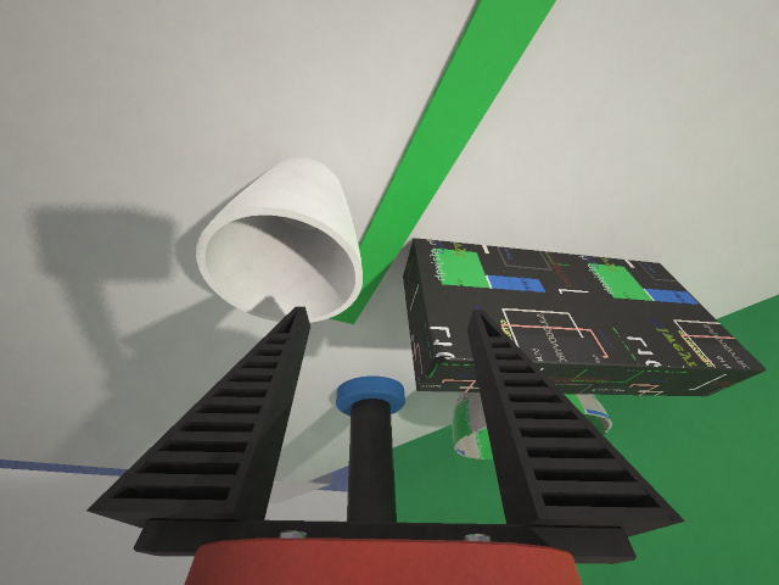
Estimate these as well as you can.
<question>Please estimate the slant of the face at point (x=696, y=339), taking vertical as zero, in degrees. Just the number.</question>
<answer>0</answer>
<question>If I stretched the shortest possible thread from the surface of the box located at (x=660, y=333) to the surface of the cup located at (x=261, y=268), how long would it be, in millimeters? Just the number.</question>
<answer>41</answer>
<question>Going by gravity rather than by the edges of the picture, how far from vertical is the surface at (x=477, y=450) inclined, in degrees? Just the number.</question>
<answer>4</answer>
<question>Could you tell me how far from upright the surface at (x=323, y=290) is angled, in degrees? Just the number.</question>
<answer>8</answer>
